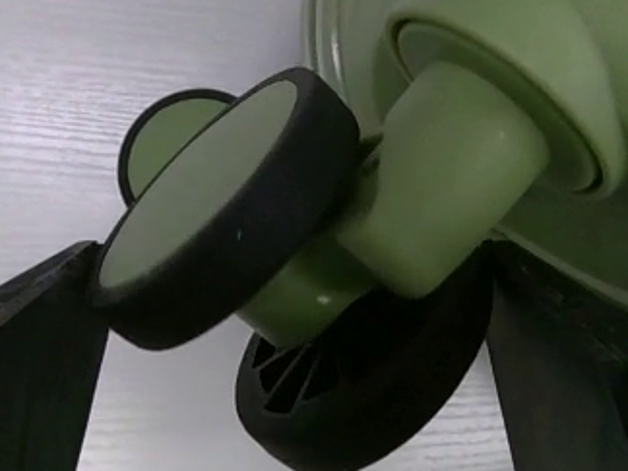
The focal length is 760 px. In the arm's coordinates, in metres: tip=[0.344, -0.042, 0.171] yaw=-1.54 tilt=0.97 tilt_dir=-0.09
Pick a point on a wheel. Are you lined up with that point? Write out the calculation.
Wheel: at (214, 214)
Where the gripper would land if lowered straight down: (297, 249)
Gap right in the image ~ -0.017 m
Gap up in the image ~ 0.007 m
Image right, in the arm's axes = (cos(yaw), sin(yaw)) = (cos(-1.54), sin(-1.54)) = (0.031, -1.000)
Image up, in the arm's axes = (-sin(yaw), cos(yaw)) = (1.000, 0.031)
Move = gap right * image right + gap up * image up = -0.017 * (0.031, -1.000) + 0.007 * (1.000, 0.031) = (0.006, 0.017) m
Target = tip + move = (0.344, -0.042) + (0.006, 0.017) = (0.350, -0.025) m
Length of the move = sqrt(0.006**2 + 0.017**2) = 0.018 m
Lined up (within 0.02 m)? 0.018 < 0.02, so yes
